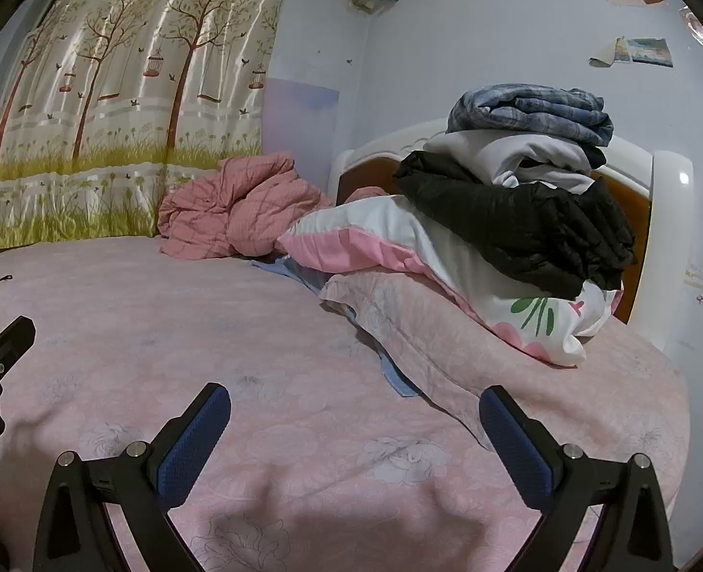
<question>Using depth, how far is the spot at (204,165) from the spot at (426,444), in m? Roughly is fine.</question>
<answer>1.36</answer>
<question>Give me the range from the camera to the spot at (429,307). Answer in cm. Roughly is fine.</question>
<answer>33</answer>
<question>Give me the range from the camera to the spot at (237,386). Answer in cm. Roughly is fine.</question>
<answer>31</answer>
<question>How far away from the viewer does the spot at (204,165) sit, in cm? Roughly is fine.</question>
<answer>114</answer>
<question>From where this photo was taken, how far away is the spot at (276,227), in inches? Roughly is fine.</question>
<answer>31</answer>
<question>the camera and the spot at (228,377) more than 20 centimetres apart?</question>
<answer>Yes.</answer>
